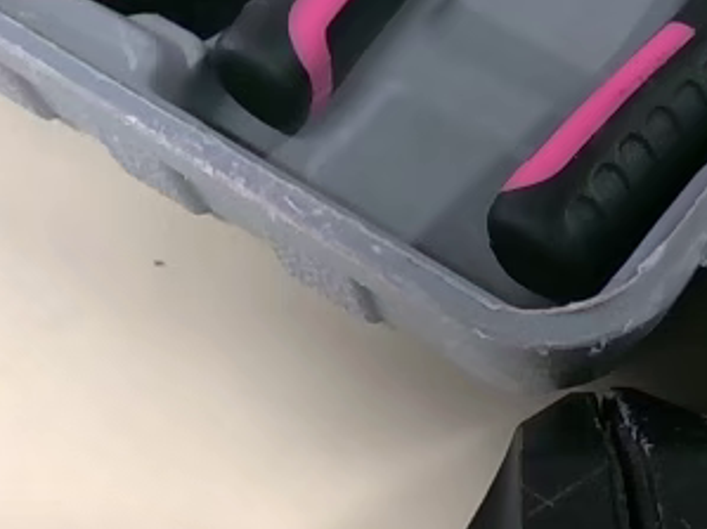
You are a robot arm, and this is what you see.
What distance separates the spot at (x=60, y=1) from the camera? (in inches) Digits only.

4.3

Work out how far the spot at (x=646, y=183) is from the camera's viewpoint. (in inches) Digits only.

3.5

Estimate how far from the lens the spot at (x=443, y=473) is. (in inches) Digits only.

3.8

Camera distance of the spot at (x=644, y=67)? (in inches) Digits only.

3.8

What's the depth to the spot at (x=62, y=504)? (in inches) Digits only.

4.2

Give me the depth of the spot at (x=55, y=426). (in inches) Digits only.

4.3

